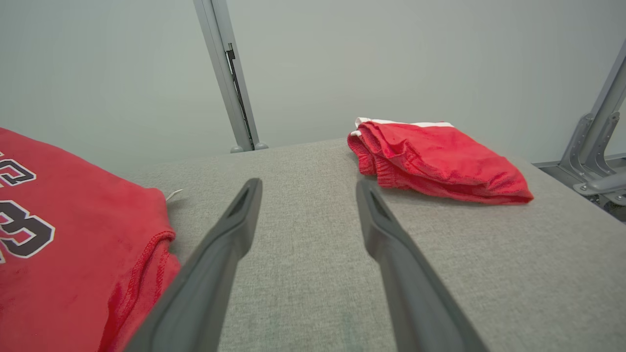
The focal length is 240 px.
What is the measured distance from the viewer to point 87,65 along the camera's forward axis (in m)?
0.528

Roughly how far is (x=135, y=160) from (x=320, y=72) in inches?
22.37

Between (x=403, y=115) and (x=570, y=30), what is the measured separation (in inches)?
17.94

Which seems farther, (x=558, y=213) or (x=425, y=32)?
(x=425, y=32)

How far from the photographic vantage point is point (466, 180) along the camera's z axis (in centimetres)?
20.6

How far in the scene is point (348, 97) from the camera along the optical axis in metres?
0.614

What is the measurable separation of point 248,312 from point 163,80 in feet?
1.967

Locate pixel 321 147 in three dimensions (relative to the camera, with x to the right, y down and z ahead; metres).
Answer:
(0.015, -0.039, 0.365)

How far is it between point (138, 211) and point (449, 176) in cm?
27.7

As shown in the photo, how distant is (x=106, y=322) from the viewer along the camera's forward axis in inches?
5.70

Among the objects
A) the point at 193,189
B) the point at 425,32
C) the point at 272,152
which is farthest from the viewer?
the point at 425,32

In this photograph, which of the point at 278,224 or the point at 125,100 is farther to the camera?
the point at 125,100

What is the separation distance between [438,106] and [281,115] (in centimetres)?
42.7

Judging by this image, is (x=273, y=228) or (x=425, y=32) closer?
(x=273, y=228)

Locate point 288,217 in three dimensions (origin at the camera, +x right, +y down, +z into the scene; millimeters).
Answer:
(-23, 43, 231)

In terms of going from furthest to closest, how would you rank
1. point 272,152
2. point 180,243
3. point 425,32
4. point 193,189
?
1. point 425,32
2. point 272,152
3. point 193,189
4. point 180,243

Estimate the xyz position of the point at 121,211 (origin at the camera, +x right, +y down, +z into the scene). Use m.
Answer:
(-0.167, 0.034, 0.204)

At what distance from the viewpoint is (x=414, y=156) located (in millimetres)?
213

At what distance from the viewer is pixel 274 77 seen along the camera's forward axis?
0.577 metres

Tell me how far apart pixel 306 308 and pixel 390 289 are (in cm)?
10.7

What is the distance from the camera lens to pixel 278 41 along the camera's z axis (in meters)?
0.536

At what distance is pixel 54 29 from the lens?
1.588 feet

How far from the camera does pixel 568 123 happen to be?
2.267 feet
